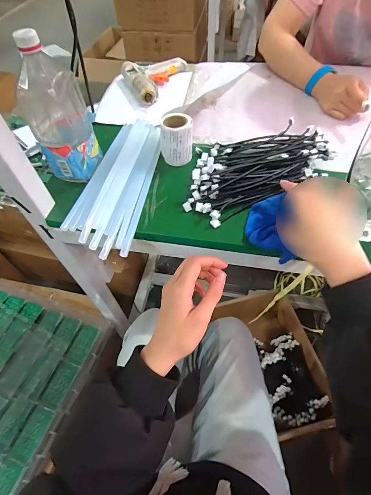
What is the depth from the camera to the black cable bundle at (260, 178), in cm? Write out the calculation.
Edges: (182, 207), (318, 131)
True span parallel to the image plane ≈ 27.8 cm
Span in pixels = sqrt((318 - 182)^2 + (207 - 131)^2) = 156 px
Focal length ≈ 280 px
Distance from the camera = focal length * true span / span in pixels = 280 * 27.8 / 156 = 49.9 cm
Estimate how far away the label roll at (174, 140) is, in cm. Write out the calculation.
Edges: (176, 112), (175, 167)
True span parallel to the image plane ≈ 10.0 cm
Span in pixels = sqrt((176 - 175)^2 + (167 - 112)^2) = 55 px
Distance from the camera = focal length * true span / span in pixels = 280 * 10.0 / 55 = 50.9 cm
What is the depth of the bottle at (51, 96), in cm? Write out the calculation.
Edges: (19, 30), (86, 182)
True span parallel to the image plane ≈ 26.9 cm
Span in pixels = sqrt((86 - 19)^2 + (182 - 30)^2) = 166 px
Distance from the camera = focal length * true span / span in pixels = 280 * 26.9 / 166 = 45.4 cm
